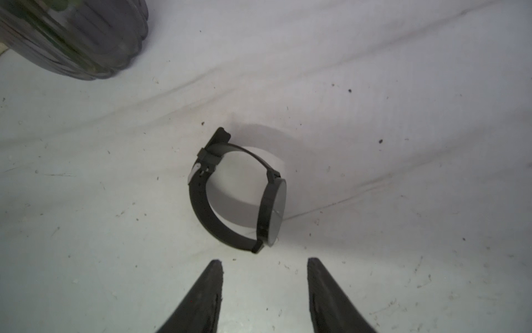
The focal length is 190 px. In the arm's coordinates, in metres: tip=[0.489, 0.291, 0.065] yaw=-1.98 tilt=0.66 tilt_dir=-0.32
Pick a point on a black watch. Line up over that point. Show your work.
Black watch: pixel (273, 207)
Going straight down, the gripper lands at: (267, 248)
Offset right in the image ≈ 0.006 m
Offset up in the image ≈ 0.029 m
Image right, in the arm's axes = (cos(yaw), sin(yaw)) = (cos(-1.98), sin(-1.98)) = (-0.398, -0.917)
Image up, in the arm's axes = (-sin(yaw), cos(yaw)) = (0.917, -0.398)
Move = offset right × image right + offset up × image up = 0.006 × (-0.398, -0.917) + 0.029 × (0.917, -0.398) = (0.024, -0.017) m
New position = tip + move = (0.489, 0.291) + (0.024, -0.017) = (0.513, 0.274) m
Length of the move = √(0.024² + (-0.017)²) = 0.029 m
Lined up before moving (within 0.02 m)? 0.029 ≥ 0.02, so no
